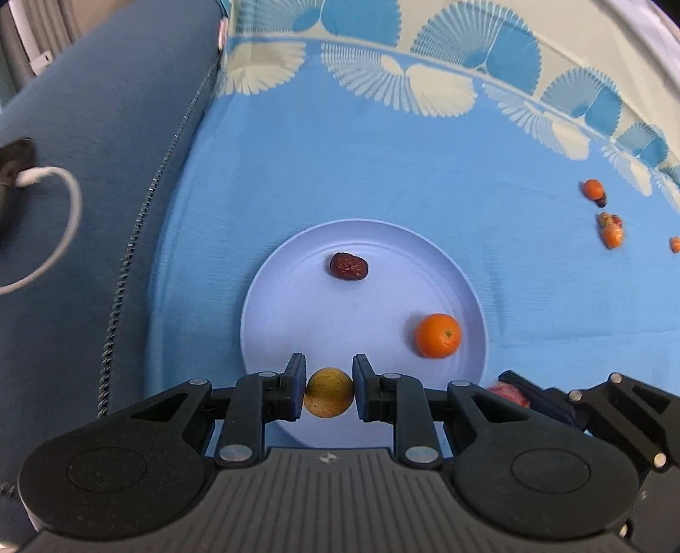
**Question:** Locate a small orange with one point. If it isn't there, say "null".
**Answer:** x=438, y=335

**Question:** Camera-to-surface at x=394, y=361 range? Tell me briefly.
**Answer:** Around 246mm.

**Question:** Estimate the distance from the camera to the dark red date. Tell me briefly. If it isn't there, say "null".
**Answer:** Around 263mm.

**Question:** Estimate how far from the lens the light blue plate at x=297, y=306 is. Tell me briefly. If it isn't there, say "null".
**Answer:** Roughly 254mm.

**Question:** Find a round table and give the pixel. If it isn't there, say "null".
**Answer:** null

